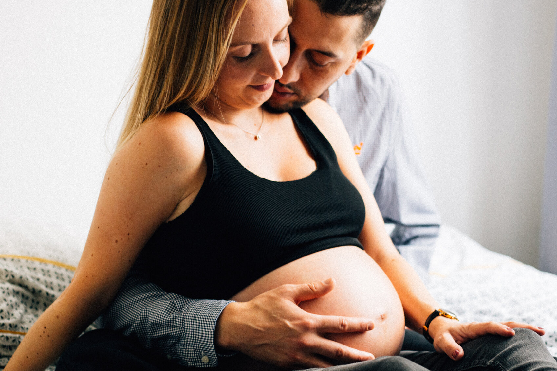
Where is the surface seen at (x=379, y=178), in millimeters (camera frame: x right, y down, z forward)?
(281, -19, 1650)

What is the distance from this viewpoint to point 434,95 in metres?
2.17

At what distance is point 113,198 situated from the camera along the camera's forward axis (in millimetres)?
930

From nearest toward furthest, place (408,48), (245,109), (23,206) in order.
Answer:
(245,109) → (23,206) → (408,48)

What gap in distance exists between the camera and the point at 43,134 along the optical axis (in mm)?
1653

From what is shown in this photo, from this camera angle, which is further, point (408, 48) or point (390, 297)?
point (408, 48)

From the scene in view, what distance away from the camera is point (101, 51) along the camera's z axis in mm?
1698

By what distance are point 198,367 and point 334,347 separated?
223 mm

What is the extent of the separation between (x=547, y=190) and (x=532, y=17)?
26.1 inches

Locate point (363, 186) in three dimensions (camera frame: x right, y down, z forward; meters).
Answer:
(0.18, 0.00, 1.23)

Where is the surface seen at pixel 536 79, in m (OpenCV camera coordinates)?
(1.00, -0.41, 2.29)

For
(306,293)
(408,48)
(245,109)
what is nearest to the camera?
(306,293)

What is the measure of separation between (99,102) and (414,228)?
0.94 metres

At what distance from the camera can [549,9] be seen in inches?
89.0

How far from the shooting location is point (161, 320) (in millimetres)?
935

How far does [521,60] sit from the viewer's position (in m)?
2.26

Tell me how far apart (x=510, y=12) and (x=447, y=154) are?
22.7 inches

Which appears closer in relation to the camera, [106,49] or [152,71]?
[152,71]

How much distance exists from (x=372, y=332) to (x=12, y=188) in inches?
44.6

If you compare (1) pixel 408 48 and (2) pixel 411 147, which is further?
(1) pixel 408 48

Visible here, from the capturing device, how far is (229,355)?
2.97 ft

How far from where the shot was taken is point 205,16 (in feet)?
3.08

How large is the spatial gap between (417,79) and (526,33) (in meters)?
0.49
